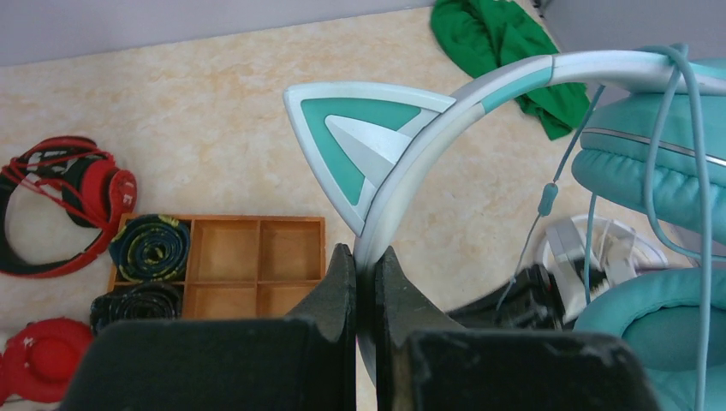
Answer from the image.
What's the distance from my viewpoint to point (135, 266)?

The camera is 454 millimeters from point (135, 266).

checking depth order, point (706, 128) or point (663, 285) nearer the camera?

Point (706, 128) is closer to the camera.

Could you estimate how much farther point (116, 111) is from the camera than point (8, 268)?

Around 127 millimeters deeper.

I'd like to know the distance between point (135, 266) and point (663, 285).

Around 513 millimeters.

